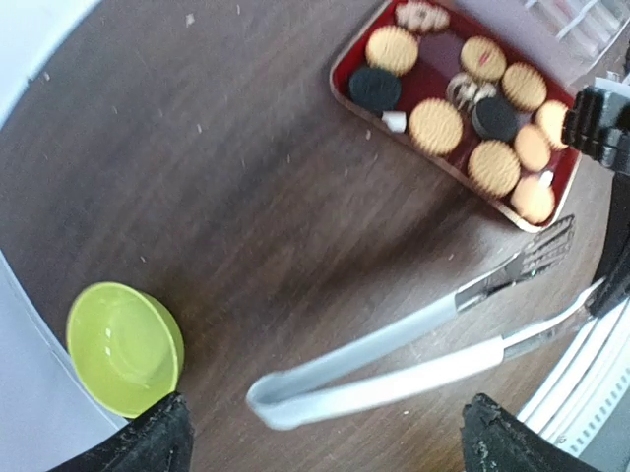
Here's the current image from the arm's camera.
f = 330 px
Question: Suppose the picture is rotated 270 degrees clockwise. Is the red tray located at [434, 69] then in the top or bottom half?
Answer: top

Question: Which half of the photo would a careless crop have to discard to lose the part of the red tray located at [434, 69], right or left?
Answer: right

